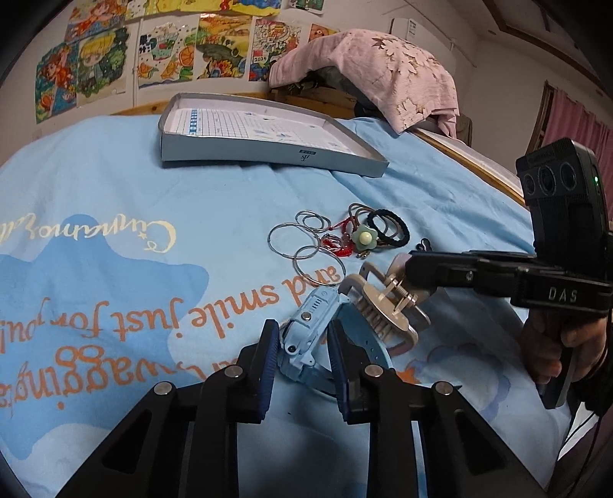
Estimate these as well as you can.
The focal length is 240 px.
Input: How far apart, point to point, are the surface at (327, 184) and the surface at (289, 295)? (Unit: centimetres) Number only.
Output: 18.4
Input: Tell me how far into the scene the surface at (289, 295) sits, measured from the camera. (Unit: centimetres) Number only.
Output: 16.3
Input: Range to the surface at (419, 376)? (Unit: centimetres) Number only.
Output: 12.4
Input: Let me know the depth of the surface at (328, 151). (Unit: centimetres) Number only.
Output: 28.6
